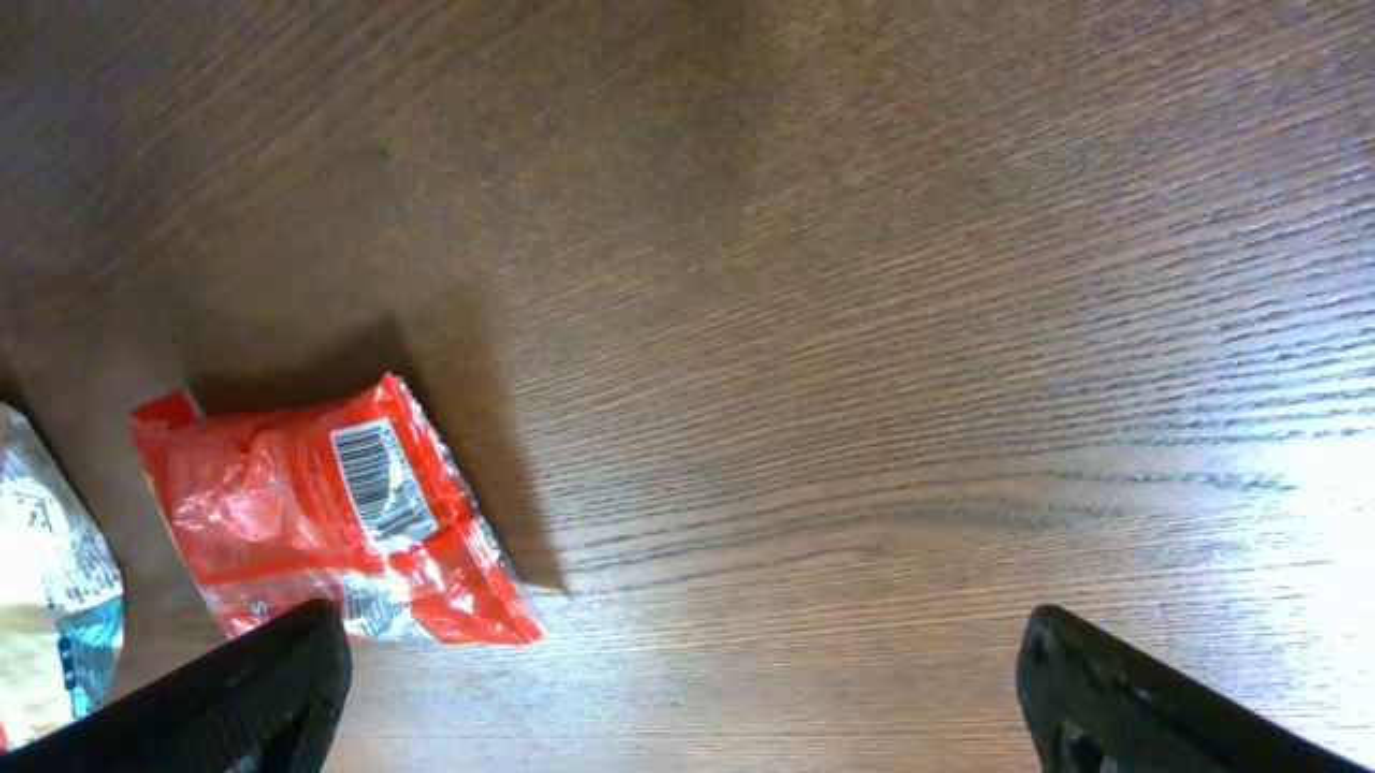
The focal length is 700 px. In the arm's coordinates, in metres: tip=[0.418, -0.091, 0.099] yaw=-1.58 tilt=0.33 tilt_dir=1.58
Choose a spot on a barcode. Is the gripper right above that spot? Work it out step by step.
Barcode: at (379, 477)
Spot straight below the gripper: (813, 354)
Gap right in the picture ~ -0.130 m
Gap up in the picture ~ -0.050 m
Picture right, in the arm's axes = (cos(yaw), sin(yaw)) = (cos(-1.58), sin(-1.58)) = (-0.009, -1.000)
Picture up, in the arm's axes = (-sin(yaw), cos(yaw)) = (1.000, -0.009)
Move = gap right * picture right + gap up * picture up = -0.130 * (-0.009, -1.000) + (-0.050) * (1.000, -0.009) = (-0.049, 0.130) m
Target = tip + move = (0.418, -0.091) + (-0.049, 0.130) = (0.369, 0.039) m
Distance to move = sqrt((-0.049)**2 + 0.130**2) = 0.139 m
Lined up (within 0.02 m)? 0.139 >= 0.02, so no
